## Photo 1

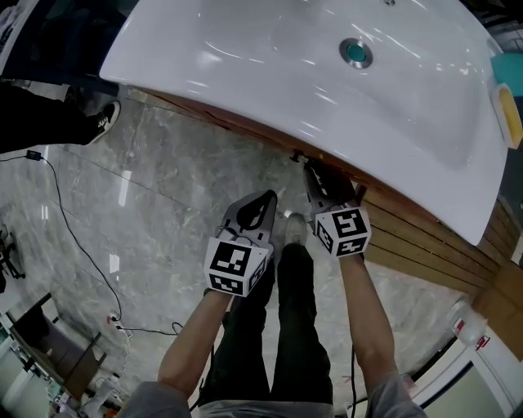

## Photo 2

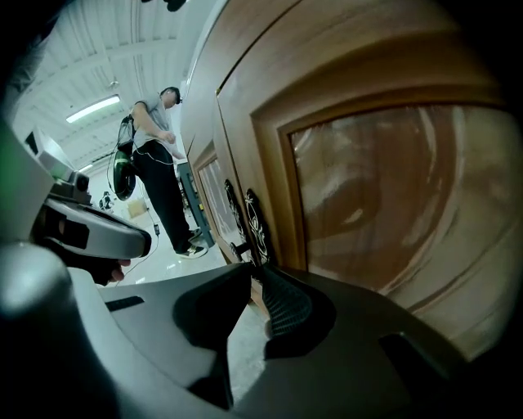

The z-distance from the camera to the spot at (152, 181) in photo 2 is seventy-seven centimetres.
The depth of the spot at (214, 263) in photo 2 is eighty-nine centimetres.
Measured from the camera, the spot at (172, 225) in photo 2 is ninety-six centimetres away.
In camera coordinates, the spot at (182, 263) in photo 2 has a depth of ninety-two centimetres.
